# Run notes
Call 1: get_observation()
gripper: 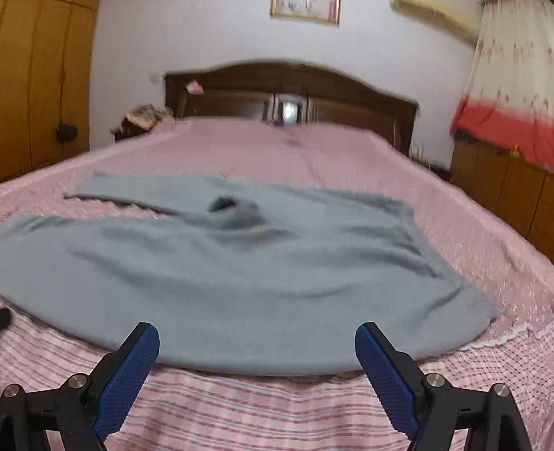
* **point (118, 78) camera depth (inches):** 74.3
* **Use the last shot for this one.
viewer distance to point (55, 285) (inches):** 7.2
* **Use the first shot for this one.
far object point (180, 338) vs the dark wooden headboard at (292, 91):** dark wooden headboard at (292, 91)
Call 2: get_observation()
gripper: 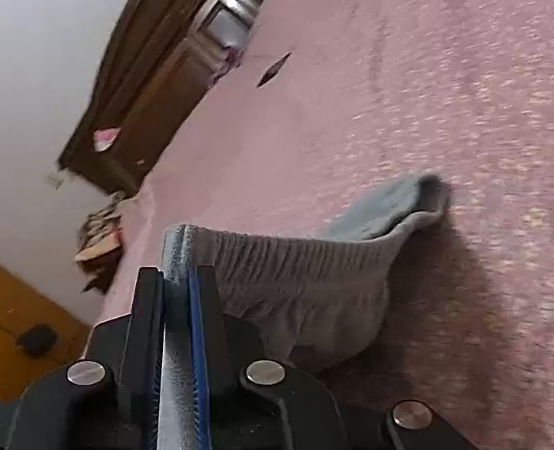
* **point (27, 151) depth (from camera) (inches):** 87.2
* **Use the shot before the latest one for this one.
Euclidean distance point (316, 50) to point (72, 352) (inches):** 92.7
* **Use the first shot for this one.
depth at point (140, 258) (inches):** 9.3
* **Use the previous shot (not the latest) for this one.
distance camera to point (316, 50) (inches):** 72.7
